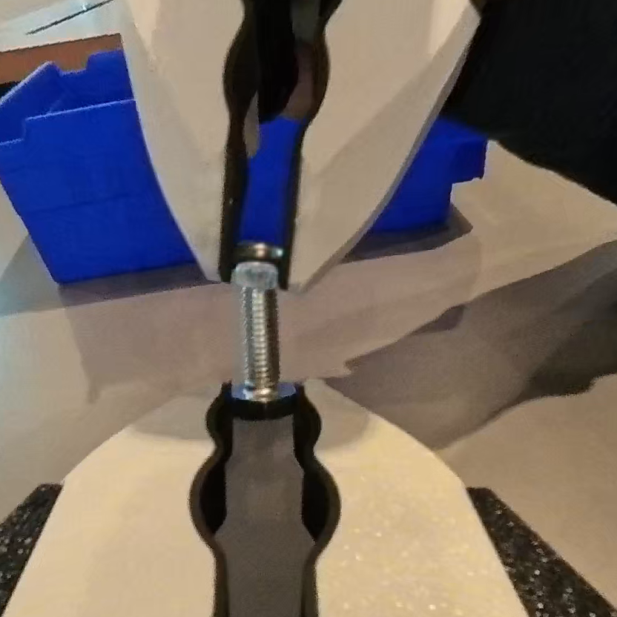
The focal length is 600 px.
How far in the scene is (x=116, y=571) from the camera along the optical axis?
0.237 feet

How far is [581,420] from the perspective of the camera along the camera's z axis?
0.24 m

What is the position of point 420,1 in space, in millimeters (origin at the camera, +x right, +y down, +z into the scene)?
(18, -50, 118)

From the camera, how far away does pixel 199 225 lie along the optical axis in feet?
0.37

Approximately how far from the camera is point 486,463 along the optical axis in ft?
0.75

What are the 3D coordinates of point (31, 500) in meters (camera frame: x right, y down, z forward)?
(-0.043, 0.030, 0.085)

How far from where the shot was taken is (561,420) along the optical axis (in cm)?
24.5

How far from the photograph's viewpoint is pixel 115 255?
1.306 ft

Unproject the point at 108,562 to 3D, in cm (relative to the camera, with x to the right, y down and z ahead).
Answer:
(-2.7, 3.5, 7.4)

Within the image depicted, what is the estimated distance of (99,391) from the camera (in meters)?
0.29

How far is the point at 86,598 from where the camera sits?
0.07 meters

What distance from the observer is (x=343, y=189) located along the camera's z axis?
111mm
